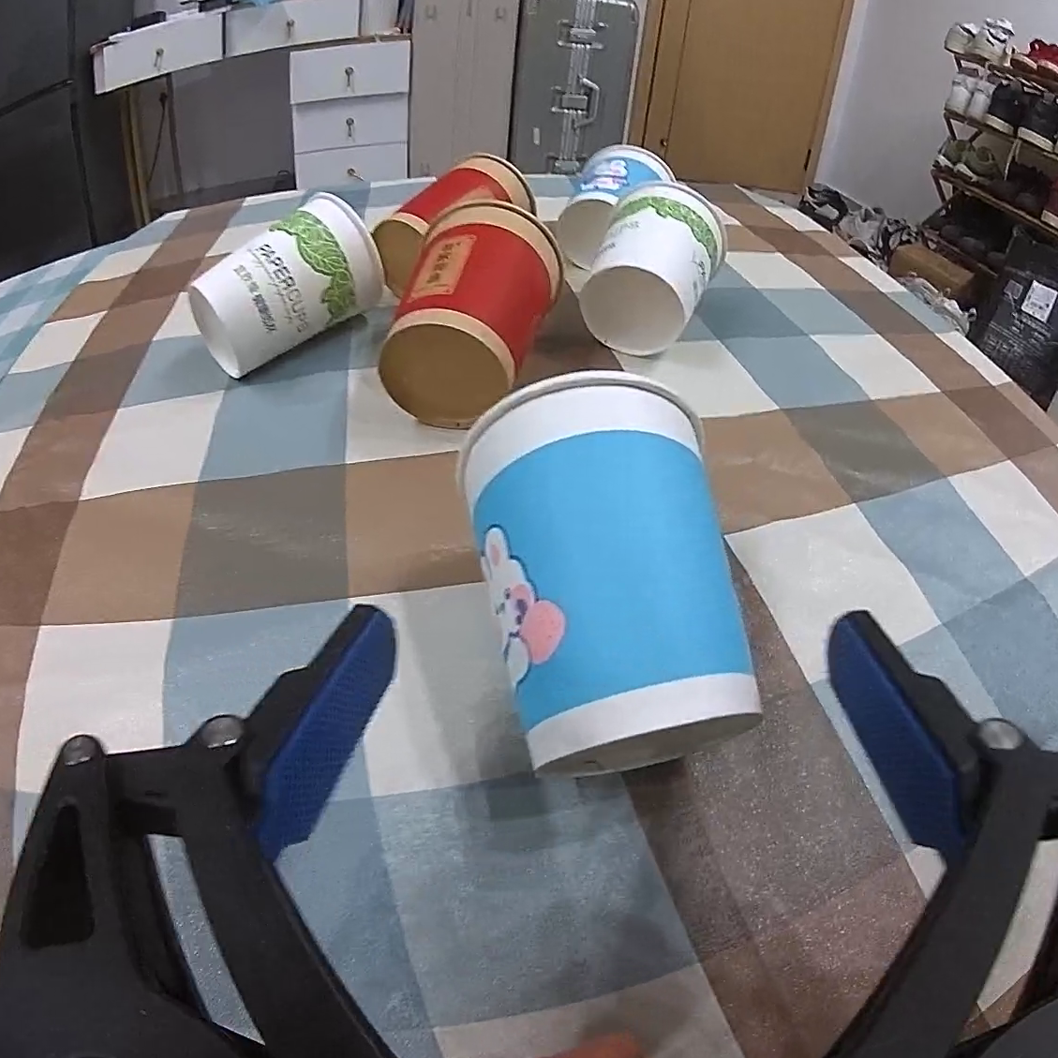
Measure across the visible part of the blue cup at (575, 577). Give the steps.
Actual size ≈ 5.5 cm
Edge pixels: (489, 599), (722, 541)
Size in the image = √((722 - 489)² + (599 - 541)²) = 240 px
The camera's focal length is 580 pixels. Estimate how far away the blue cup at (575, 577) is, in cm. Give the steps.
Distance = focal length × actual size / size in the image = 580 × 5.5 / 240 = 13.3 cm
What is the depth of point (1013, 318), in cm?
121.6
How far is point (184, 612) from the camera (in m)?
0.14
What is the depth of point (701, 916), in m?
0.11
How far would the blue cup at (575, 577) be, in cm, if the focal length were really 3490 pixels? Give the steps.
Distance = focal length × actual size / size in the image = 3490 × 5.5 / 240 = 80.0 cm
